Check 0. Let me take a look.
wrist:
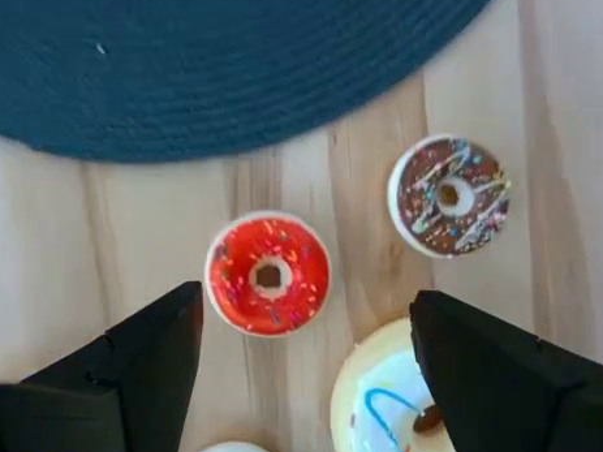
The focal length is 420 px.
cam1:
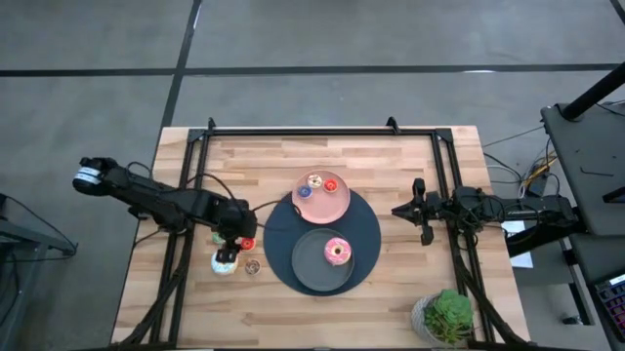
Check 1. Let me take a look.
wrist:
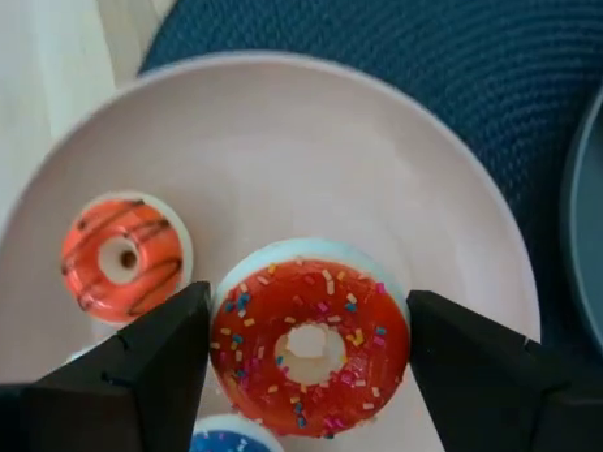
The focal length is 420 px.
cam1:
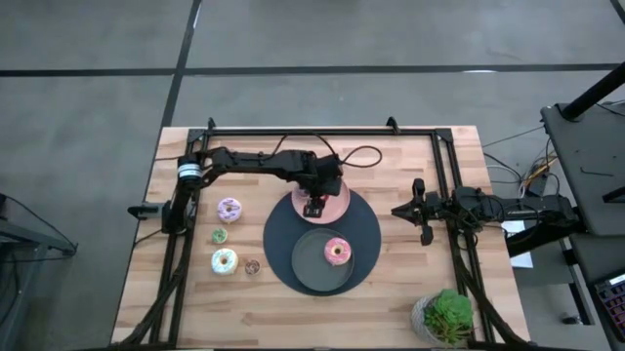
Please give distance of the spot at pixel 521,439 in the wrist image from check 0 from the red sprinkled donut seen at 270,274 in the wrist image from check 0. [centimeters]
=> 11.0
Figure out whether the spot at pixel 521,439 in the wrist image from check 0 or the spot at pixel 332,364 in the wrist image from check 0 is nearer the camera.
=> spot at pixel 521,439 in the wrist image from check 0
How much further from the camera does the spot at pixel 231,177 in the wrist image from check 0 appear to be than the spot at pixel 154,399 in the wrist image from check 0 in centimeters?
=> 10.1
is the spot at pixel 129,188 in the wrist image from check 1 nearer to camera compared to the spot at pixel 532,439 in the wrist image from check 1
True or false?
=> false
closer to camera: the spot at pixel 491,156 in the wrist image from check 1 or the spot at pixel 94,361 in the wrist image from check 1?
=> spot at pixel 94,361 in the wrist image from check 1
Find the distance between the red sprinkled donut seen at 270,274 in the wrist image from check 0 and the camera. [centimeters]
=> 16.7
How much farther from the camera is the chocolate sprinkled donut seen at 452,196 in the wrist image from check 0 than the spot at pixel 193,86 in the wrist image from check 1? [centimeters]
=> 2.8
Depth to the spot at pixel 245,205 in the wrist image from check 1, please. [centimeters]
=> 16.2
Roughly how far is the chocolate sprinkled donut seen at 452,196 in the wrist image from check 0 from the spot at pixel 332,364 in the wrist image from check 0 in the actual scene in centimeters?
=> 8.7
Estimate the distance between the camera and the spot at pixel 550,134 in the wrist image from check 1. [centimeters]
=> 17.3
